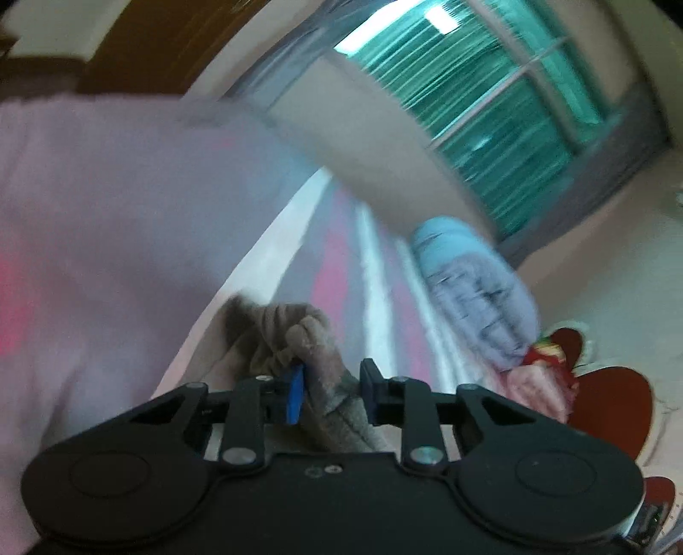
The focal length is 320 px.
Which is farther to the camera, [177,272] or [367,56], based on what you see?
[367,56]

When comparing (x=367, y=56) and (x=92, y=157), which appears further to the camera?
(x=367, y=56)

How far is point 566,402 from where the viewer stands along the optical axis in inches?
42.70

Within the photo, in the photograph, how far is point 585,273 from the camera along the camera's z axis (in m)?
1.61

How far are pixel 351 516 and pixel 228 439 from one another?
0.04 meters

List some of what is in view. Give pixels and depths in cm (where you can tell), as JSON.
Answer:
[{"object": "red-brown headboard", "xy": [611, 406]}, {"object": "striped bed", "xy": [107, 213], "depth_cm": 21.6}, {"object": "grey-brown pants", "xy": [310, 337], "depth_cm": 14.8}, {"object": "rolled blue blanket", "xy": [470, 290], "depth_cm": 95.2}, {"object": "green-curtained window", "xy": [491, 106]}]

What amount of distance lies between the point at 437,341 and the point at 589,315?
1465mm

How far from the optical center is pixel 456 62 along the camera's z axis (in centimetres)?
139.4

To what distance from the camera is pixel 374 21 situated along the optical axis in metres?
1.33

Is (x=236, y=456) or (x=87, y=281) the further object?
(x=87, y=281)

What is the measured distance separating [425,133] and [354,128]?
1.283 feet

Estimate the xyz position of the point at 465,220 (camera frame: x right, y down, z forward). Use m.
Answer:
(0.780, -0.415, 1.776)

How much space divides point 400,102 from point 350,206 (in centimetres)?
88.0

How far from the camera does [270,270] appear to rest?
373 millimetres

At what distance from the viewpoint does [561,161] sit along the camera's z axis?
5.220 feet

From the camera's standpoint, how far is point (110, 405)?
13.6cm

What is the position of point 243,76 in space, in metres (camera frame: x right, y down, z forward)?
(-0.437, -1.012, 1.229)

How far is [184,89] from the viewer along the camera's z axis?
4.266 feet
